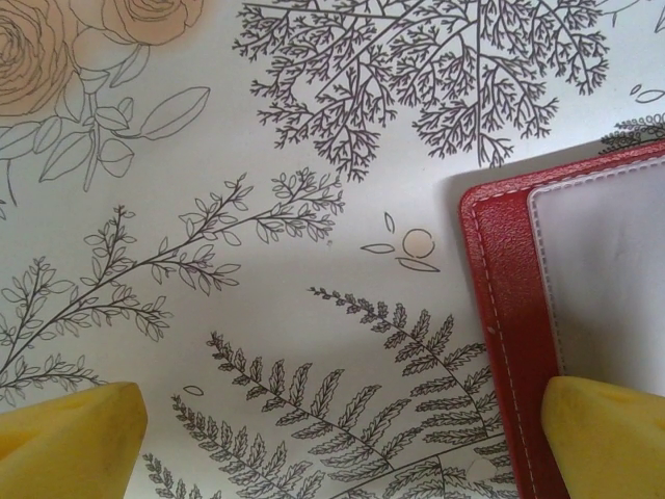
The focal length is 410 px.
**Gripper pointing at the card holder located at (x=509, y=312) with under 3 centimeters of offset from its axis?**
Nope

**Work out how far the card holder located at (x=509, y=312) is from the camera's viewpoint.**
That's 9.3 centimeters.

